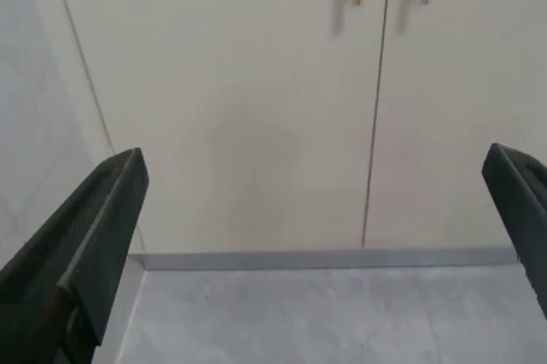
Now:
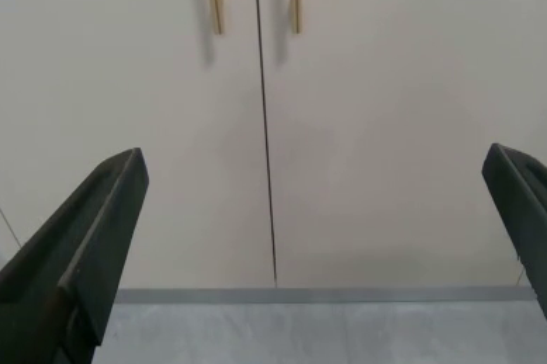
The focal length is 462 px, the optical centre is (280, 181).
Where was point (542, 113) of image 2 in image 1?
out of view
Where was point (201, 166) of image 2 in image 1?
[315, 128]
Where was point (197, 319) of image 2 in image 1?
[281, 282]
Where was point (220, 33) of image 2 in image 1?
[357, 4]
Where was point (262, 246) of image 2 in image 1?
[356, 207]
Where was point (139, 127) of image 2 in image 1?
[266, 90]
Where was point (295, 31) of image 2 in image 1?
[424, 2]
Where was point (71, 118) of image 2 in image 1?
[205, 82]
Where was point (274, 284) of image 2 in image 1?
[361, 245]
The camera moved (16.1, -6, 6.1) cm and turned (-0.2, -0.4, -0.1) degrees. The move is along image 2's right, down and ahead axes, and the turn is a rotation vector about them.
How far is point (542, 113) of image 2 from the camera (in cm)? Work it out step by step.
In image 1: out of view, so can't triangulate
Estimated depth ~ 56.7 cm
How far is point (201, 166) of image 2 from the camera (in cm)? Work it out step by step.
In image 1: (315, 128)
Lens distortion: small
With the camera's turn undone = (315, 128) rotated by (0.2, 0.4, 0.1) degrees = (318, 126)
Shift in x = 318 - 201 = 117 px
Pixels from centre = 318 - 280 = 38 px
Depth = (focal length * move right - pixels from centre * move ahead) / shift = (462 * 16.1 - 38 * 6.1) / 117 = (7438.2 - 231.8) / 117 = 7206.4 / 117 = 61.6 cm
